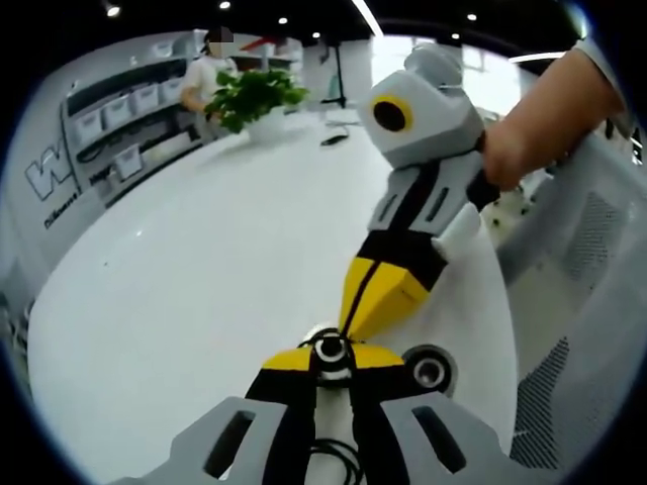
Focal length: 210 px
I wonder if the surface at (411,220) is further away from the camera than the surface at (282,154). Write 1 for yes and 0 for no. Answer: 0
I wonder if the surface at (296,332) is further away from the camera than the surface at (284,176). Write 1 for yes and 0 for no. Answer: 0
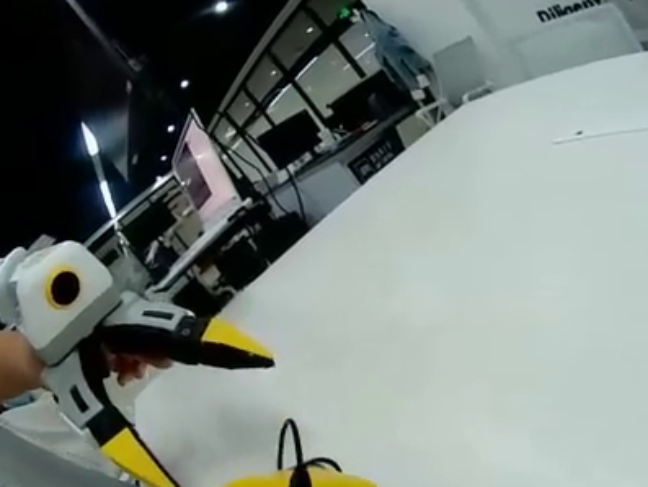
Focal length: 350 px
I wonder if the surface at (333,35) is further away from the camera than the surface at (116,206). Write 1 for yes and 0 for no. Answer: 0
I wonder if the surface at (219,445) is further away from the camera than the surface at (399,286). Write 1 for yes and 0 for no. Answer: 0
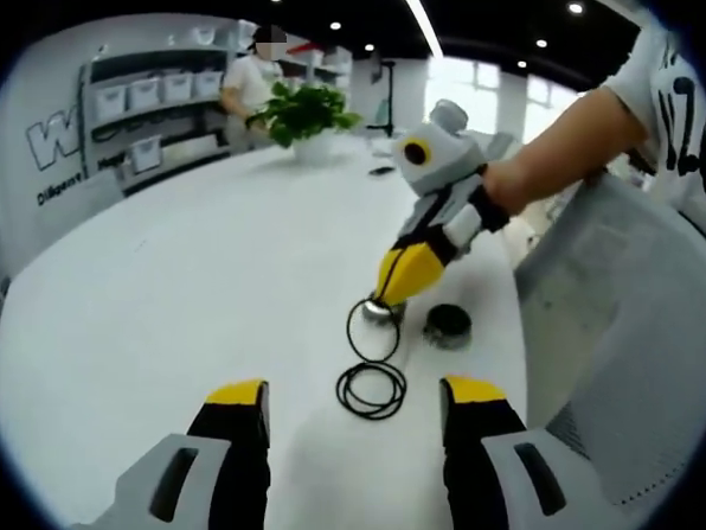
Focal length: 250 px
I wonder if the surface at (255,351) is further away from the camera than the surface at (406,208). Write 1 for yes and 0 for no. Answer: 0
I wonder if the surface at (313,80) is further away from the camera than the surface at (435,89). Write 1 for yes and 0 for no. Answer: 0
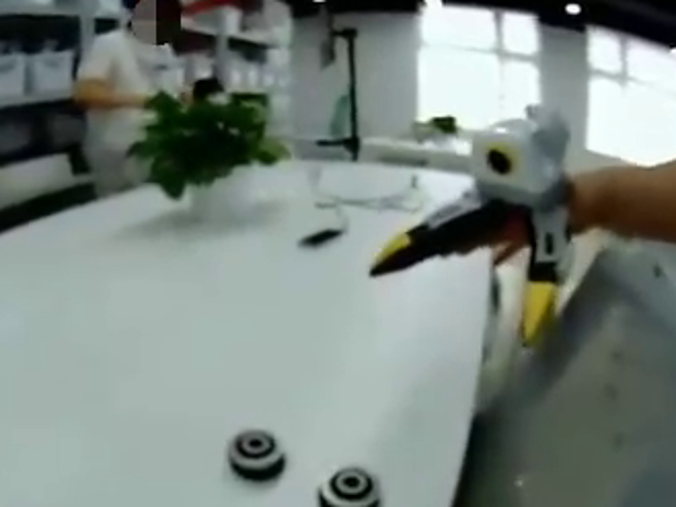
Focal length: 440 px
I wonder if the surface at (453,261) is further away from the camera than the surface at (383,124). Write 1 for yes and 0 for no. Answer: 0
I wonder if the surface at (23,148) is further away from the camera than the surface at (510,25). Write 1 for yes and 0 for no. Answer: 0
